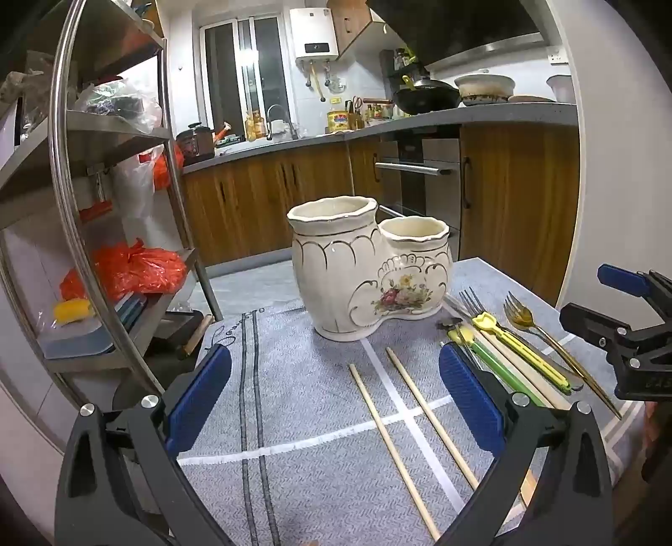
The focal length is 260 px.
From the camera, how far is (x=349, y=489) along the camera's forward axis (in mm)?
127

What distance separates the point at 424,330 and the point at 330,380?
11.4 cm

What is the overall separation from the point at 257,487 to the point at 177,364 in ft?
2.175

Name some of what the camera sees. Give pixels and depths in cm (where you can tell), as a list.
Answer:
- grey mat (294, 378): 22.6 cm
- cream double-cup ceramic holder (365, 268): 22.3 cm
- steel shelf rack (60, 161)

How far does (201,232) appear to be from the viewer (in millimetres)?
1533

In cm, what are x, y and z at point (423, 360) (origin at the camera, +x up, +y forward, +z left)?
(-8.0, 22.6, -8.6)

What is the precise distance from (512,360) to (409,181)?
35.14 inches

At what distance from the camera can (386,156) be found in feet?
3.537

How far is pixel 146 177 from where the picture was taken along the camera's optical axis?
29.14 inches

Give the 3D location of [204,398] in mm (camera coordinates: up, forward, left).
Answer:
(-46, 80, 48)

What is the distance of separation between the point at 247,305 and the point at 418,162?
107.4 centimetres

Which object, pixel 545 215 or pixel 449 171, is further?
pixel 449 171

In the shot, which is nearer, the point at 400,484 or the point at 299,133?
the point at 400,484

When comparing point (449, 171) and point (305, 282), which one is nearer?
point (305, 282)

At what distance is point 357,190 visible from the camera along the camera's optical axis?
63.17 inches

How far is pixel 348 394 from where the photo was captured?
0.667ft

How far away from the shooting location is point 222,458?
14.9cm

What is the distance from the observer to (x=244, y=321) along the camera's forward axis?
0.311 metres
